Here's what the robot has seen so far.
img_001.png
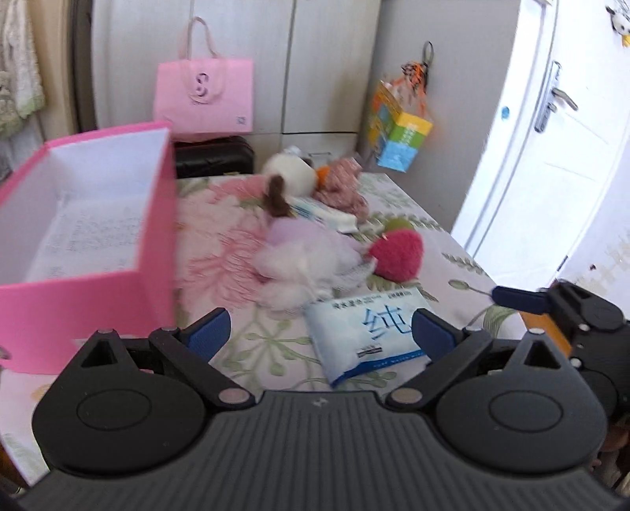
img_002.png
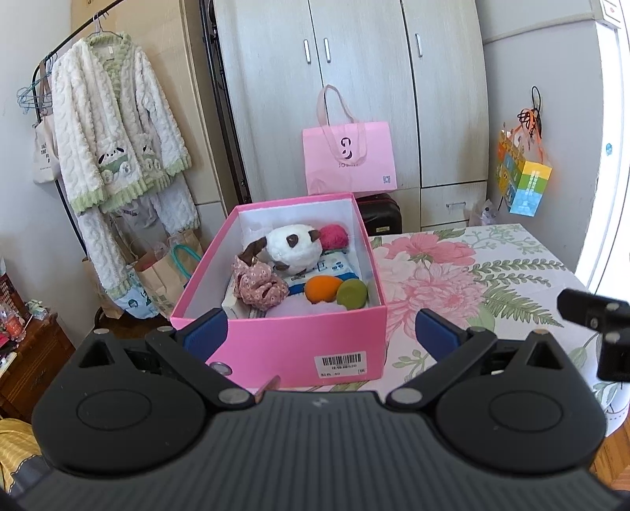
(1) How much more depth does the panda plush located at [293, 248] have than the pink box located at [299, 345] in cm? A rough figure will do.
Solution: Approximately 16 cm
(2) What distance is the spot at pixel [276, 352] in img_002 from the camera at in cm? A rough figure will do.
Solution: Approximately 26 cm
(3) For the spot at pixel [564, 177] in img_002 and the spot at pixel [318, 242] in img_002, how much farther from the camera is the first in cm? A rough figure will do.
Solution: Approximately 19 cm
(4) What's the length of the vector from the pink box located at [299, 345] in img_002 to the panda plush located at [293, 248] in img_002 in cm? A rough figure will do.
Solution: Approximately 18 cm
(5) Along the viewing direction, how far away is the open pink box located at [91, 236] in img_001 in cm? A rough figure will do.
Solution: Approximately 29 cm
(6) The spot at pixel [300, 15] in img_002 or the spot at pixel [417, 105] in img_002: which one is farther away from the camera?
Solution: The spot at pixel [417, 105] in img_002
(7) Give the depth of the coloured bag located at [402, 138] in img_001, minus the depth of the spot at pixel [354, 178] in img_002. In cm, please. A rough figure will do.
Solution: -20 cm
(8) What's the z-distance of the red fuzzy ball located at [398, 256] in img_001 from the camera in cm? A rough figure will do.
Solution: Approximately 29 cm
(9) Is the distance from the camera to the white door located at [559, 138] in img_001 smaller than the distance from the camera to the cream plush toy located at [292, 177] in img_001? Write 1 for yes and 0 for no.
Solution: 0
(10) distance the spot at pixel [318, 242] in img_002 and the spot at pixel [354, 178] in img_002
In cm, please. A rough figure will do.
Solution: Approximately 62 cm
